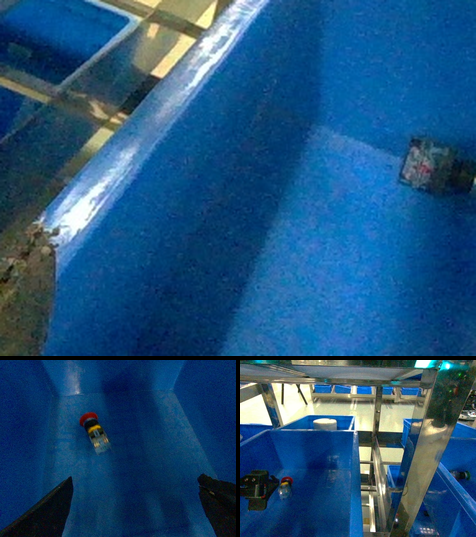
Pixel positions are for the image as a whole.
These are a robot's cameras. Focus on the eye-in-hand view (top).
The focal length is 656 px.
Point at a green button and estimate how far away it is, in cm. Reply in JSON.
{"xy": [450, 167], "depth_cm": 56.9}
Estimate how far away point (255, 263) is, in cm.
44.9
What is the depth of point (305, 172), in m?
0.54
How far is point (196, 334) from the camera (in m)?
0.39
